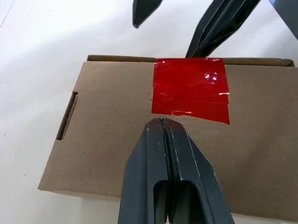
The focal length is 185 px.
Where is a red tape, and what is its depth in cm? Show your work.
Pixel: (190, 87)
Edges: (153, 88), (229, 91)
Span in pixels = √((229 − 153)² + (91 − 88)²) = 76 px
Real span ≈ 4.5 cm
Distance from the camera = focal length × real span ÷ span in pixels = 185 × 4.5 ÷ 76 = 11.0 cm
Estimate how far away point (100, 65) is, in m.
0.128
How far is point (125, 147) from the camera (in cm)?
9.8
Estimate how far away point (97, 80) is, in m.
0.122
